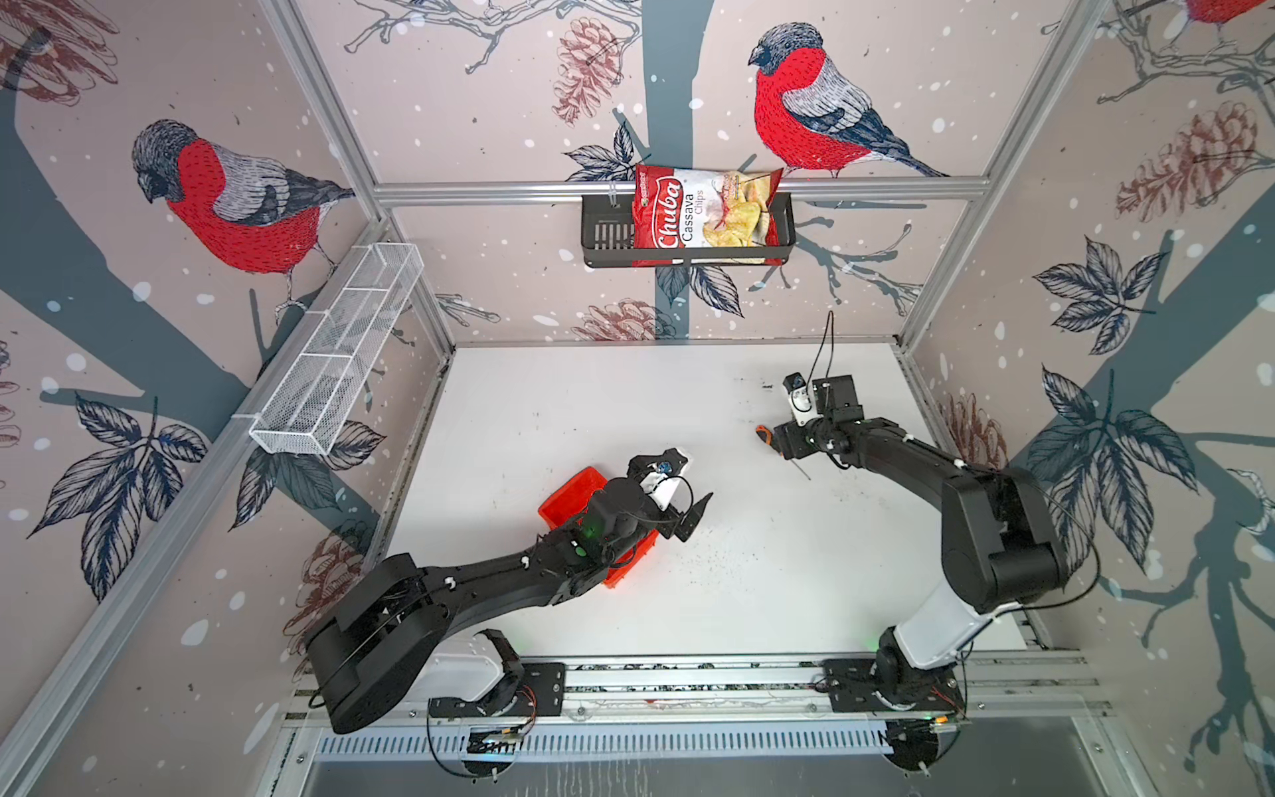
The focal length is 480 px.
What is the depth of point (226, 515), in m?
0.66
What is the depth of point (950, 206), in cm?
99.7
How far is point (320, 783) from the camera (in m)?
0.70
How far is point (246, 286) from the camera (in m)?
0.69
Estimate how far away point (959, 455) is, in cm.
107.1
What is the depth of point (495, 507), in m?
0.95
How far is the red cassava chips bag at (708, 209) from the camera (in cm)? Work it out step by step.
Edges: (707, 248), (709, 170)
Actual size ≈ 13.5 cm
Size in pixels = sqrt((709 - 707)^2 + (248 - 170)^2) = 78 px
Depth = focal length * actual size / size in pixels = 480 * 13.5 / 78 = 83.1 cm
